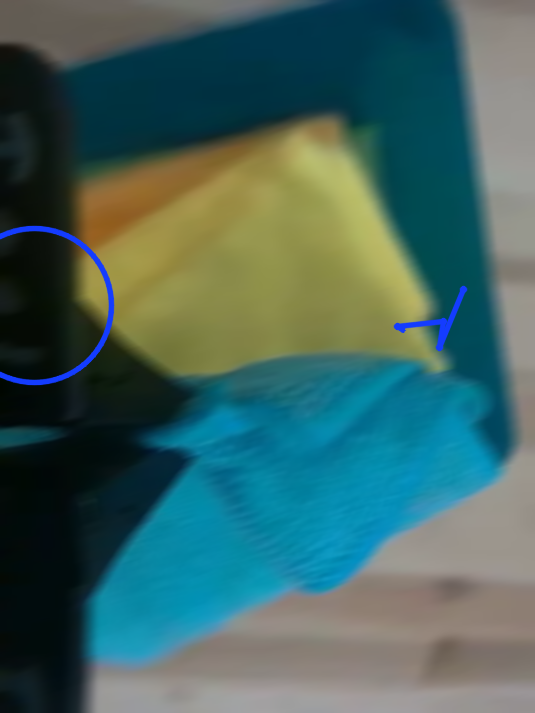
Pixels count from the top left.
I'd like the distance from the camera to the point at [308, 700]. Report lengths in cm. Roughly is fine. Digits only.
30
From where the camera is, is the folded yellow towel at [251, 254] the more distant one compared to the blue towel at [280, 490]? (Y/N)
Y
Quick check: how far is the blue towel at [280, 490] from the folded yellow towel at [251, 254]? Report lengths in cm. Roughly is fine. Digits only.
9
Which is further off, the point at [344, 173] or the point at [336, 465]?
point at [344, 173]
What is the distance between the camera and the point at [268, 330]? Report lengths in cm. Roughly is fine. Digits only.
17
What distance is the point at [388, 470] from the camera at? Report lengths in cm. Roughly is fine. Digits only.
11
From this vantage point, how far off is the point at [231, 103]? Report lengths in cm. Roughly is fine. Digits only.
21
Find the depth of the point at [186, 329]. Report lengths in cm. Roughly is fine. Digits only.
17
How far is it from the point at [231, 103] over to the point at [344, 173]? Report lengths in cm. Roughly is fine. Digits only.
7
